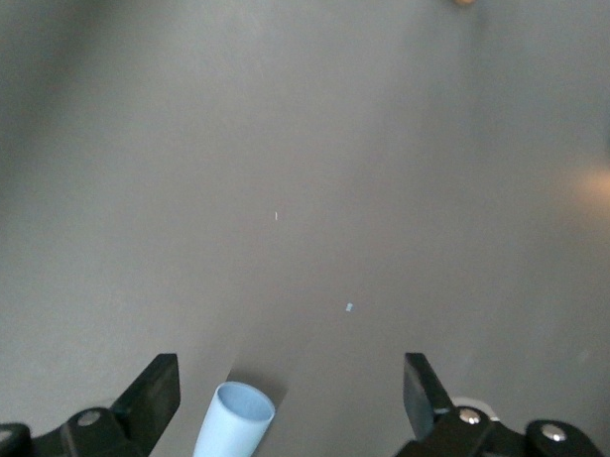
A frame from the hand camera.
Which is at a greater distance from the camera, the cup at <230, 427> or the surface at <347, 433>?
[a] the cup at <230, 427>
[b] the surface at <347, 433>
b
Give the depth of the surface at <214, 137> relative to the camera.
[a] 5.1 centimetres
[b] 23.2 centimetres
[c] 10.9 centimetres
[d] 49.6 centimetres
d
Measure the straight-line distance from the cup at <230, 427> to the surface at <347, 433>.
[a] 36.2 centimetres
[b] 153.9 centimetres
[c] 74.7 centimetres
[d] 17.6 centimetres
d
